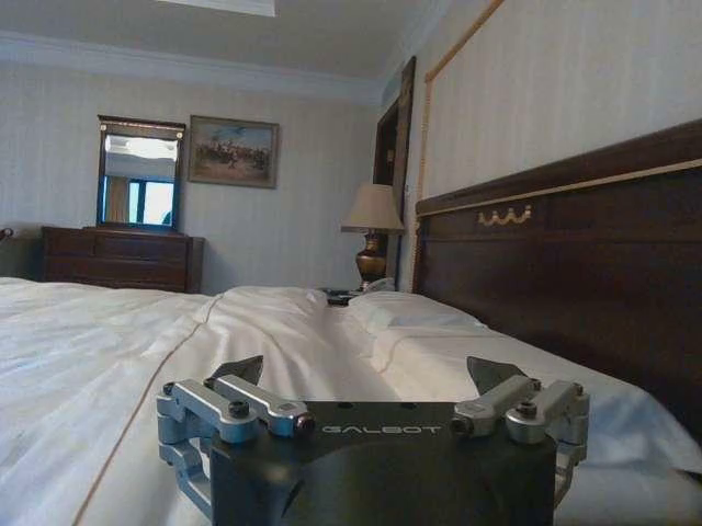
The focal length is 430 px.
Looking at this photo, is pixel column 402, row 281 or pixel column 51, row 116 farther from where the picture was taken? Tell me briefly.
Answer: pixel column 51, row 116
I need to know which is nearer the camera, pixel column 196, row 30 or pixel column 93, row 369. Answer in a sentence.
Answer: It's pixel column 93, row 369.
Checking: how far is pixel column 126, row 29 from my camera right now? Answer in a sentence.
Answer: It's about 3.37 m away.
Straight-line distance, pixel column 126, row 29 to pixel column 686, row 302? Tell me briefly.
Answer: Roughly 4.00 m in a straight line.
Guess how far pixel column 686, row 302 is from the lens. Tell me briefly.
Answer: Looks like 0.80 m.
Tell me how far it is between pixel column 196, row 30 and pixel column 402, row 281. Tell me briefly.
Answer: Close to 2.50 m.
